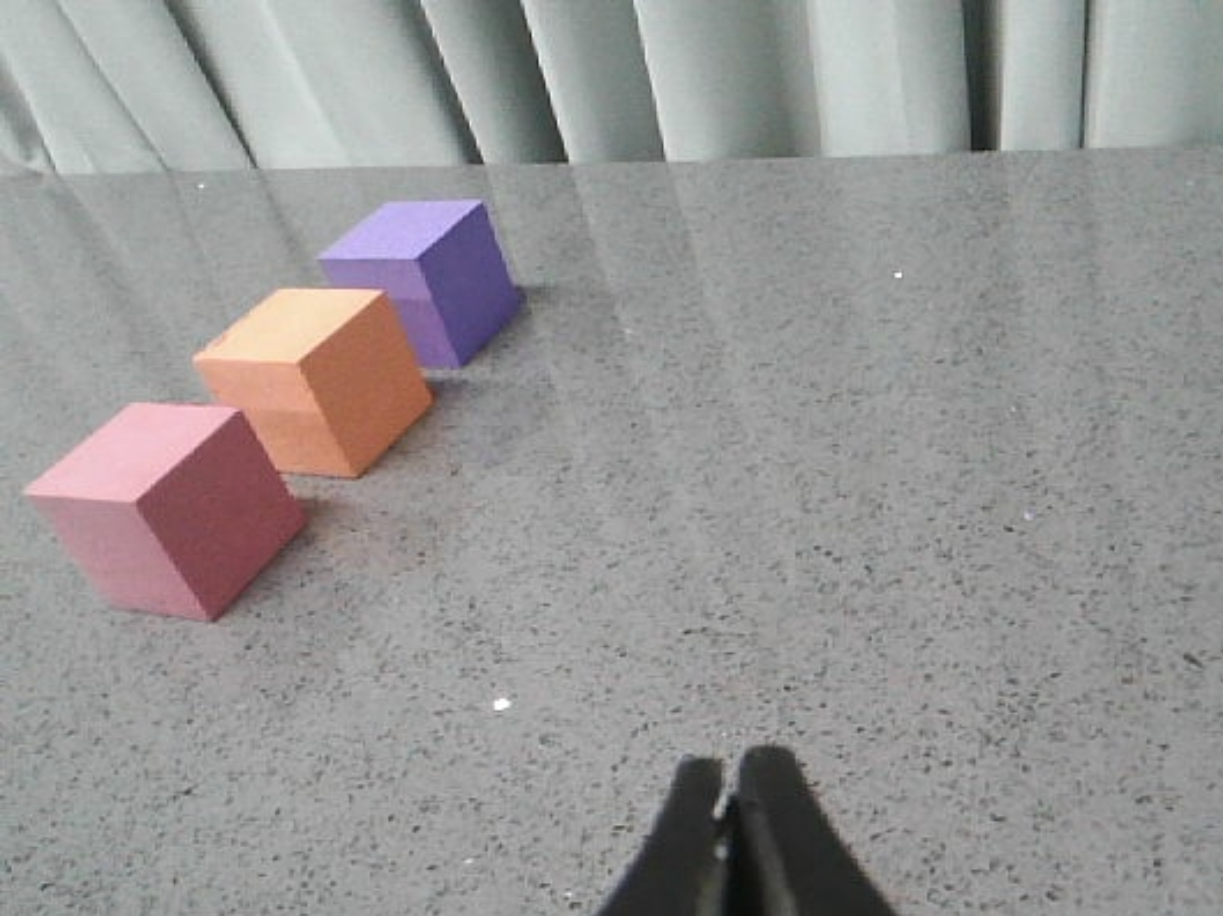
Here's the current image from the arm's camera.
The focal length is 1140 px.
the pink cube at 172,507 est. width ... 82 mm
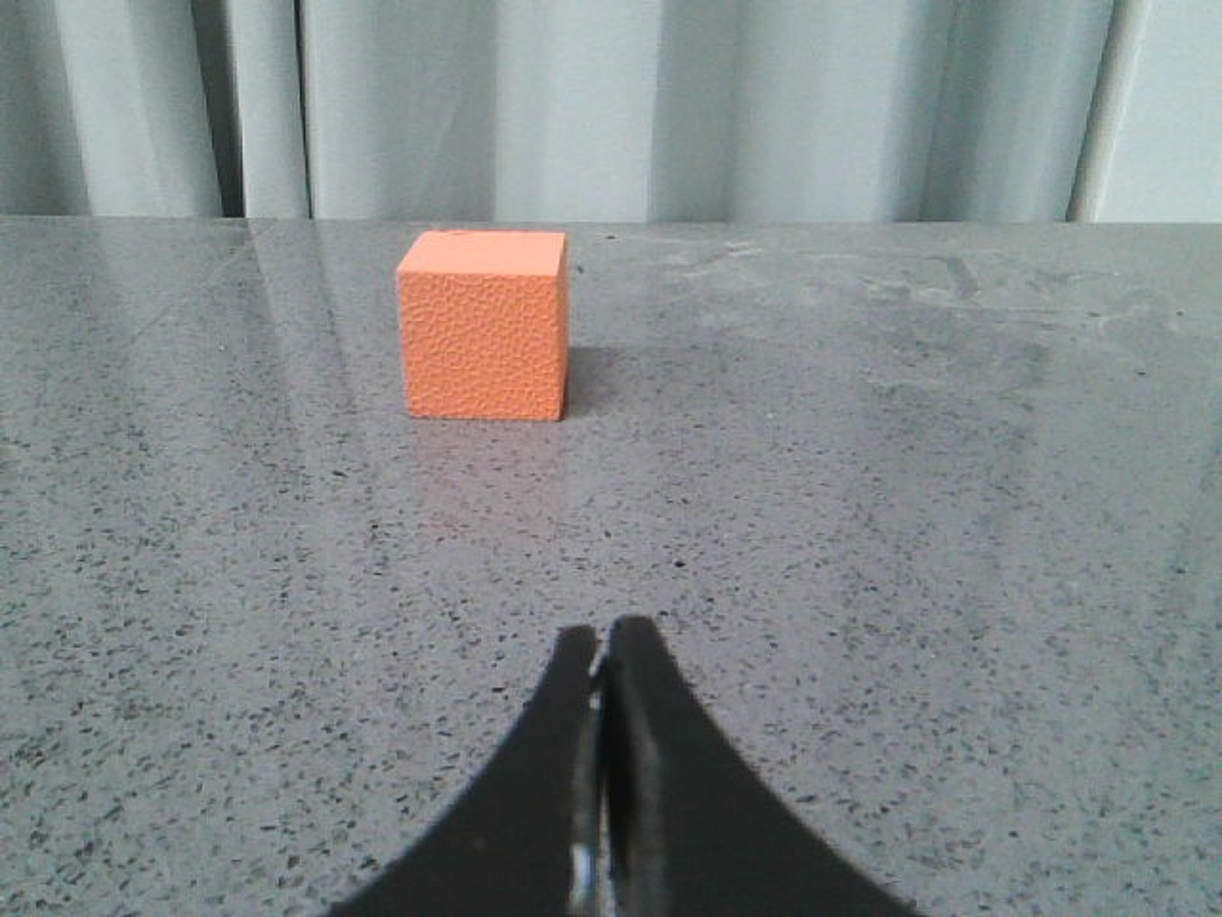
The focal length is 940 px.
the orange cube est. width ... 61 mm
